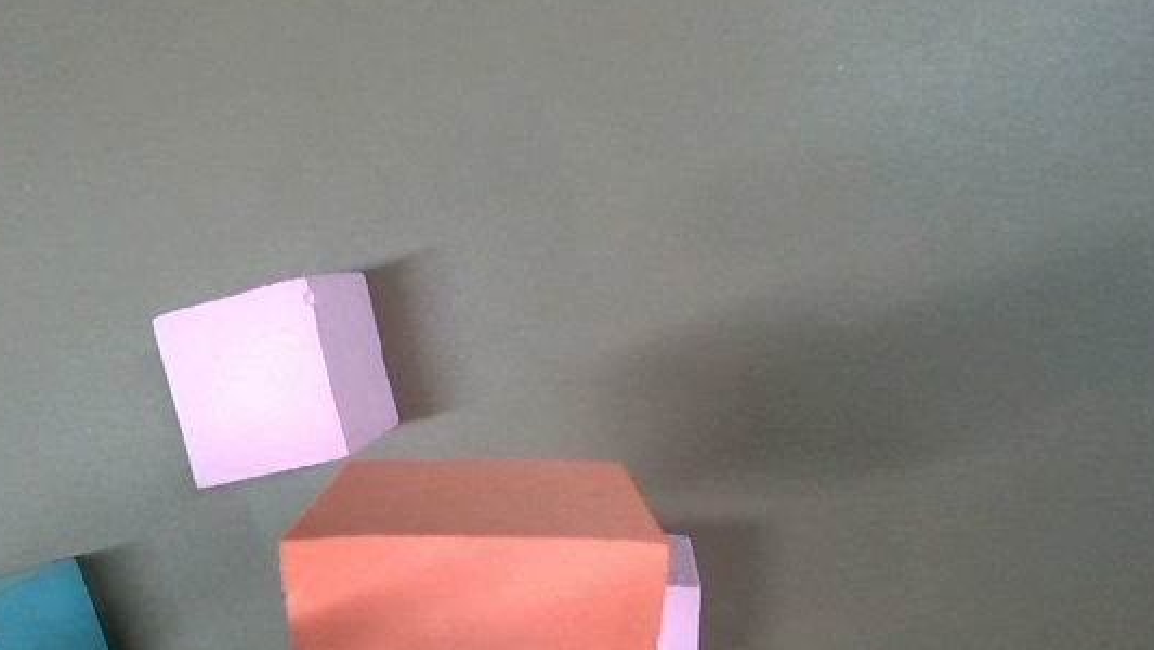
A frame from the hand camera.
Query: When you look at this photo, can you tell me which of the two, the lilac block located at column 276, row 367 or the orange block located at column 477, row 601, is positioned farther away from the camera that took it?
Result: My answer is the lilac block.
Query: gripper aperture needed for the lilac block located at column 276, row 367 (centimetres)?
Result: Just about 7.8 cm.
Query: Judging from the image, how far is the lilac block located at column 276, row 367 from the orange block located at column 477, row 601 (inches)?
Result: Somewhere around 7.1 in.
